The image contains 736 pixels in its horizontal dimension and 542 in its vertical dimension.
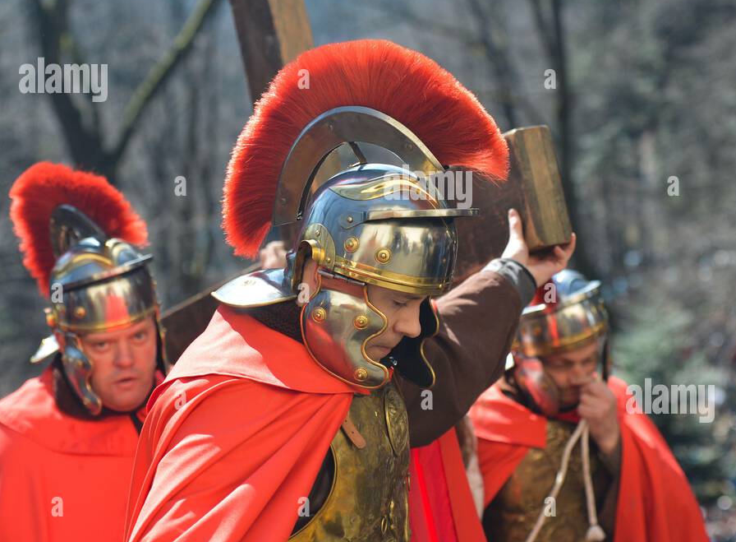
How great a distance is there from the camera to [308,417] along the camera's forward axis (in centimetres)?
247

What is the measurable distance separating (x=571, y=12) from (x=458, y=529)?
29.7 metres

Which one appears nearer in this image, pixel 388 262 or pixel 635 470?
pixel 388 262

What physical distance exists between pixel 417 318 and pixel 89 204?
7.37ft

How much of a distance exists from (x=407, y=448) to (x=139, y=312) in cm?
158

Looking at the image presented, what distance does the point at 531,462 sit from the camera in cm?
422

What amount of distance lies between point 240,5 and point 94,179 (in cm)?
115

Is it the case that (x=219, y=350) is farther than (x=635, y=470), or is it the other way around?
(x=635, y=470)

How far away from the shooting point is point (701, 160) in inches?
1113

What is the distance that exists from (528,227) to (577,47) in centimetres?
2730

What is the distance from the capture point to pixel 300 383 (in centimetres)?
247

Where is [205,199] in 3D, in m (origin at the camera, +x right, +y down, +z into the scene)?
(-3.24, -1.44, 20.57)

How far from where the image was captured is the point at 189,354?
2584mm

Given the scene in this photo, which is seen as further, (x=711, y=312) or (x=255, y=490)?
(x=711, y=312)

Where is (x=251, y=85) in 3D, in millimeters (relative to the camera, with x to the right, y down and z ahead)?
(-424, -676, 3730)

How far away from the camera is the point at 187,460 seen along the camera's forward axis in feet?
7.50

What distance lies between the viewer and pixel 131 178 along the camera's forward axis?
23.5 m

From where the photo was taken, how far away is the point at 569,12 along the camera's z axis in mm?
31076

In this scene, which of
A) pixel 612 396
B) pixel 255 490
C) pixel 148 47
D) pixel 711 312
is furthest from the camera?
pixel 148 47

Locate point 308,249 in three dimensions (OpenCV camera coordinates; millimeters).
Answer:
(-146, -53, 2515)

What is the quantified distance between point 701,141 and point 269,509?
2803cm

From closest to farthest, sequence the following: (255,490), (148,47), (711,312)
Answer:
(255,490)
(711,312)
(148,47)

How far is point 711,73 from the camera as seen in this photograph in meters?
24.3
